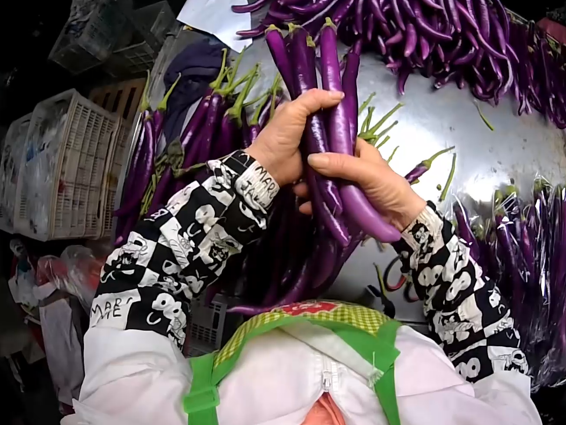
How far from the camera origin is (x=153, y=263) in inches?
9.93

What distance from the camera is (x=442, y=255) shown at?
250 millimetres

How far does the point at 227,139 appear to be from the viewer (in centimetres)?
46.3

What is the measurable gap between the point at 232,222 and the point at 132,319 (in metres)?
0.142

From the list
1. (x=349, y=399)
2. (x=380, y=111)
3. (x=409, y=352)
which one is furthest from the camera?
(x=380, y=111)

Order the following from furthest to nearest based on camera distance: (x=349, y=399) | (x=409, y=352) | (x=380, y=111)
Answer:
1. (x=380, y=111)
2. (x=409, y=352)
3. (x=349, y=399)

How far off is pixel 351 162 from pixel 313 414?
223mm

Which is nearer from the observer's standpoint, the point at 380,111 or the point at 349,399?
the point at 349,399

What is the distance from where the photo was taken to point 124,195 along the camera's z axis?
1.893 ft

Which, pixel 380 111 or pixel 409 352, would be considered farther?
pixel 380 111

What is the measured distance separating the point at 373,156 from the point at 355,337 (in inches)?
7.28

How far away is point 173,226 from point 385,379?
9.60 inches

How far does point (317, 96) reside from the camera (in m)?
0.249

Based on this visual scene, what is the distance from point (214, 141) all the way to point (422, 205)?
38.0 cm

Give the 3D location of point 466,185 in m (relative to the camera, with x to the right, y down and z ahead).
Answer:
(0.410, -0.067, 0.498)

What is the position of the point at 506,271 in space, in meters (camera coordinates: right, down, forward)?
(0.434, 0.110, 0.376)

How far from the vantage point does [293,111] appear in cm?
25.1

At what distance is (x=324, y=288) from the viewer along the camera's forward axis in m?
0.470

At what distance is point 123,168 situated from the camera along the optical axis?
0.589 meters

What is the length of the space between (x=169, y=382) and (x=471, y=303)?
31.9 centimetres

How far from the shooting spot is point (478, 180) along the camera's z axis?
495 millimetres

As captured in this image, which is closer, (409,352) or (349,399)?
(349,399)

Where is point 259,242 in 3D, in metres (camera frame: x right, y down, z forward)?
(-0.040, 0.050, 0.444)
